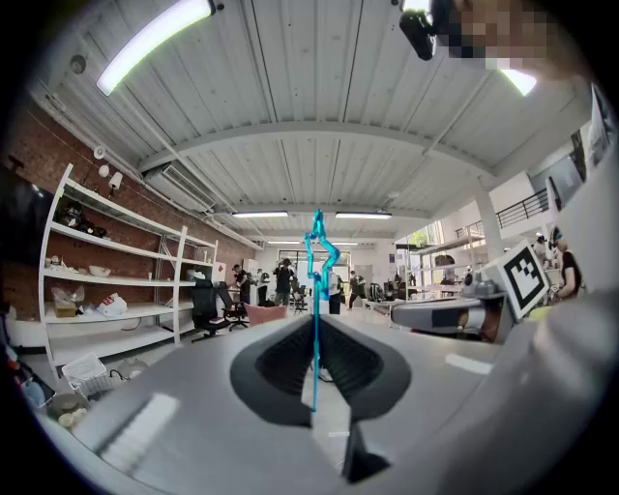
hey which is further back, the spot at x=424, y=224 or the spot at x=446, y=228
spot at x=446, y=228

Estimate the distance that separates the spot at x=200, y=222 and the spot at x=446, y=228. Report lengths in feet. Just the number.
35.5

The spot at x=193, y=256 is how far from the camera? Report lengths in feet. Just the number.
9.5

